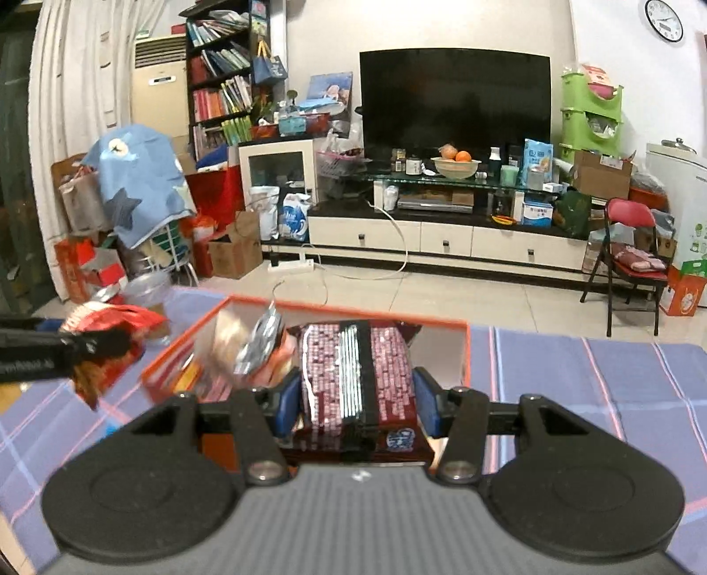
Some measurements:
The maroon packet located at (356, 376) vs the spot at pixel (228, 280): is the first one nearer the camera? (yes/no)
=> yes
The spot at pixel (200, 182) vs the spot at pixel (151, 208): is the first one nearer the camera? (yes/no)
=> no
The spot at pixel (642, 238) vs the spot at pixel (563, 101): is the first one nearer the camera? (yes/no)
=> yes
